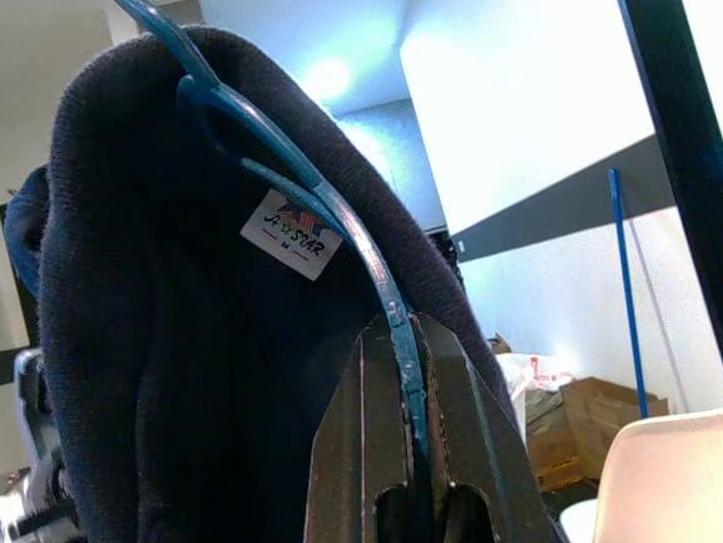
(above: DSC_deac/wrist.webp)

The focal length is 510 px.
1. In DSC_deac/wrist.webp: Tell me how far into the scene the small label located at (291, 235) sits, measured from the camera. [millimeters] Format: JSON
{"estimate_mm": 136}
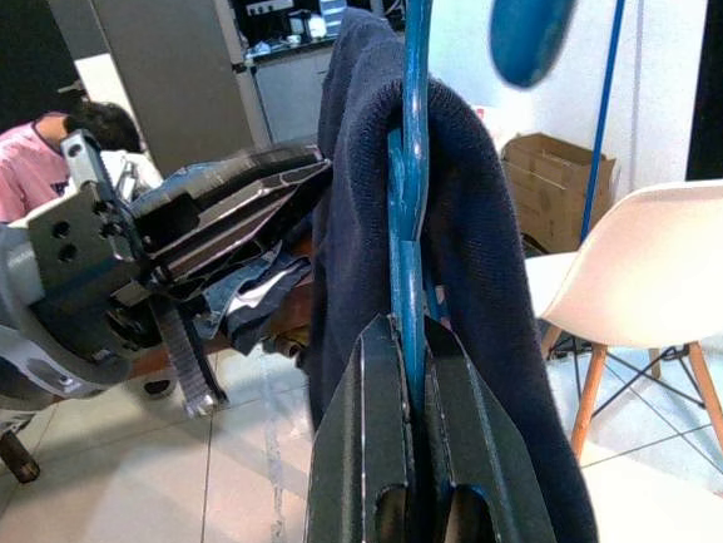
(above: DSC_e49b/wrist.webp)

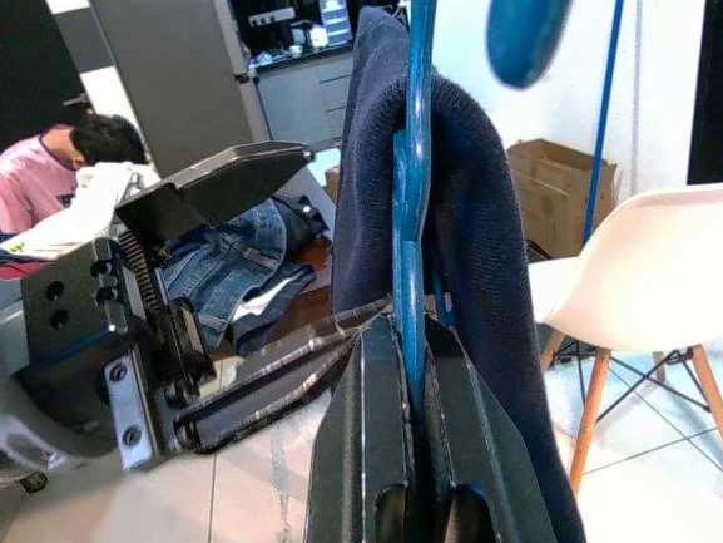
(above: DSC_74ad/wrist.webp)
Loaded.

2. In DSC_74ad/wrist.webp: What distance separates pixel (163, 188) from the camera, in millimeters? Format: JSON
{"estimate_mm": 183}
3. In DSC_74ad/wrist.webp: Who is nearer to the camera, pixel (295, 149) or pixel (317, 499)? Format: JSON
{"estimate": "pixel (317, 499)"}
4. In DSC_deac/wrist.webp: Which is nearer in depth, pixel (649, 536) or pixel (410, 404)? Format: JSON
{"estimate": "pixel (410, 404)"}
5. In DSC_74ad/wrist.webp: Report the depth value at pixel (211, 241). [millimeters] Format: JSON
{"estimate_mm": 751}
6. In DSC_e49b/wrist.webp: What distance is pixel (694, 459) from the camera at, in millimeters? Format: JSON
{"estimate_mm": 1057}
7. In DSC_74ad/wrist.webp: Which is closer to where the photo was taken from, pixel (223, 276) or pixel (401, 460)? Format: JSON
{"estimate": "pixel (401, 460)"}
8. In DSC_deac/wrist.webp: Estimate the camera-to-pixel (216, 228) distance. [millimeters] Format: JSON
{"estimate_mm": 137}
